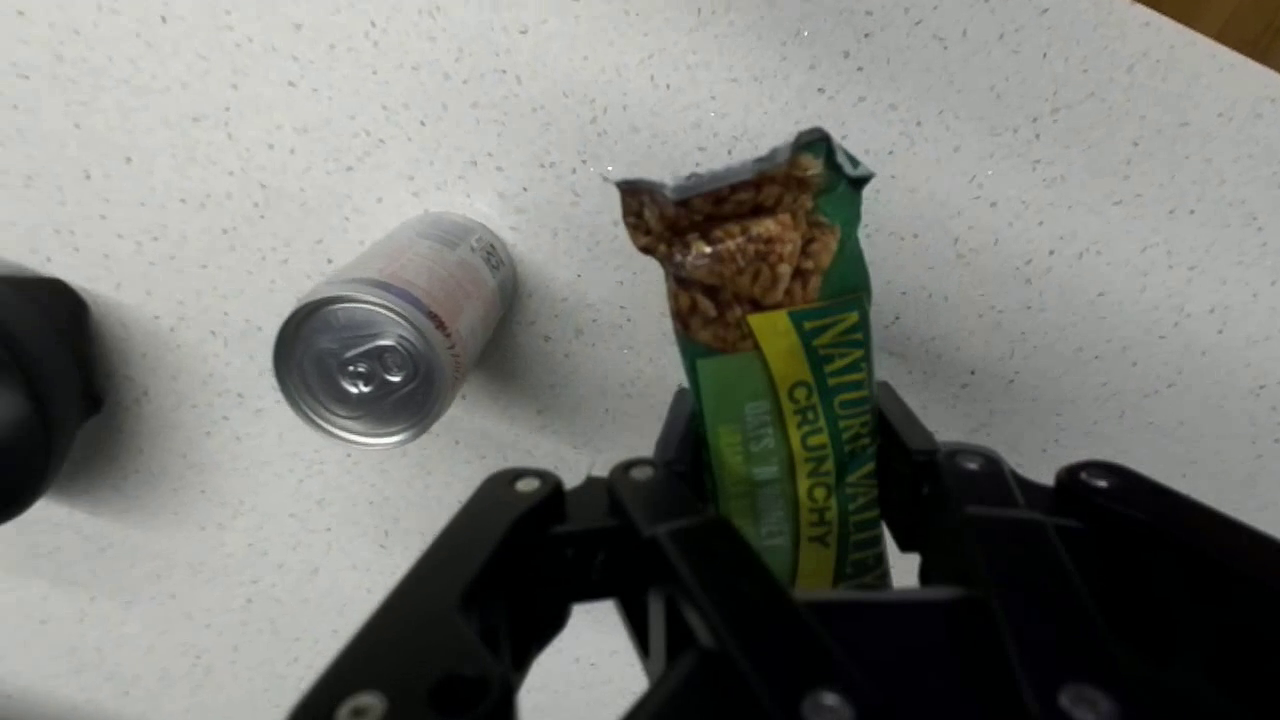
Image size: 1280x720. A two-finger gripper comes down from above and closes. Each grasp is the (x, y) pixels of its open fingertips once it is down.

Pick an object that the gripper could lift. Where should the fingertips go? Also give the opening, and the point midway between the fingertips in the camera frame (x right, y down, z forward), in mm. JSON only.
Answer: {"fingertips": [[301, 257], [482, 406]], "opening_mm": 78, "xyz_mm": [-87, -6, 252]}

